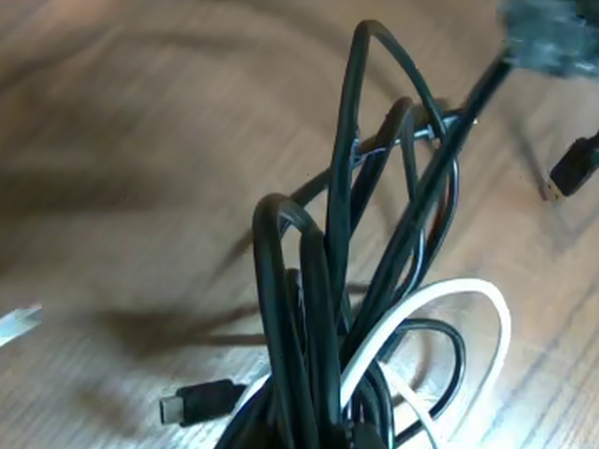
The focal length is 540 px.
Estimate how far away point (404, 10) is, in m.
0.25
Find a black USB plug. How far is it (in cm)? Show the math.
Location: (202, 403)
Edges: (160, 413), (243, 392)
Span in the image = √((243 - 160)² + (413 - 392)²) = 86 px
Actual span ≈ 3.3 cm
Depth = focal length · actual span / span in the image = 540 · 3.3 / 86 = 20.7 cm
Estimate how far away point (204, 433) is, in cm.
21.6
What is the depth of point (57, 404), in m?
0.20
